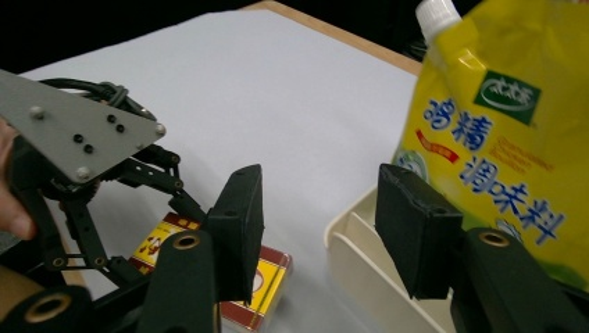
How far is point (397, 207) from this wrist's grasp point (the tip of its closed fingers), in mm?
34

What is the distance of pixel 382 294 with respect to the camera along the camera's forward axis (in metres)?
0.190

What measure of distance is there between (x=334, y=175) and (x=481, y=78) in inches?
7.79

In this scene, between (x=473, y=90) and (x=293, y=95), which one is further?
(x=293, y=95)

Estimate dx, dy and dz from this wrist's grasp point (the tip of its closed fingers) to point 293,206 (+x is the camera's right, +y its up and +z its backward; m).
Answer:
(-0.009, -0.035, -0.205)

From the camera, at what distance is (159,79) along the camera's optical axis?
47.3 centimetres

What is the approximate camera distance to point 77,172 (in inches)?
6.22

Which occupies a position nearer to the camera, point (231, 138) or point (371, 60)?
point (231, 138)

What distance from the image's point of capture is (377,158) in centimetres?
36.3

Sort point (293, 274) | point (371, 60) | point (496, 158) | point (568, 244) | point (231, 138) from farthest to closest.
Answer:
point (371, 60)
point (231, 138)
point (293, 274)
point (496, 158)
point (568, 244)

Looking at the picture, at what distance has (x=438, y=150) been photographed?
19.9cm

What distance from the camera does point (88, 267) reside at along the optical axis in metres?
0.200

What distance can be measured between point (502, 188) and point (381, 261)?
0.369 feet

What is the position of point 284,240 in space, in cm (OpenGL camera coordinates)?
(-0.9, -7.2, -29.1)

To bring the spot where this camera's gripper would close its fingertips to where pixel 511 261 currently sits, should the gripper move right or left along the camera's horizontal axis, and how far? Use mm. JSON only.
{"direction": "right", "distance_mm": 35}

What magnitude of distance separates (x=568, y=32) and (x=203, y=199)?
302mm

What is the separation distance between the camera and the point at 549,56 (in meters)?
0.131

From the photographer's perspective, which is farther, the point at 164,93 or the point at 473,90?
the point at 164,93

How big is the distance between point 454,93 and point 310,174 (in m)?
0.191

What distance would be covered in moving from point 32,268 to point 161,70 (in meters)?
0.323

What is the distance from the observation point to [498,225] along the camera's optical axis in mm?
167

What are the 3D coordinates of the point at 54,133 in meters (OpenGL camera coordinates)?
(-0.123, 0.017, -0.154)

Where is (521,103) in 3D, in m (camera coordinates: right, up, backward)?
(0.113, 0.031, -0.149)

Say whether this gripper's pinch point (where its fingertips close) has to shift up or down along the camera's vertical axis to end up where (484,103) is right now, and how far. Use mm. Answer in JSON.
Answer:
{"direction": "up", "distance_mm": 42}

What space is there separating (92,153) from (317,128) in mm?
277

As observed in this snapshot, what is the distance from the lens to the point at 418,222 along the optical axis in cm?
7.4

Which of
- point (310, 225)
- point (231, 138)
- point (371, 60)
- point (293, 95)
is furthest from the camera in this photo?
point (371, 60)
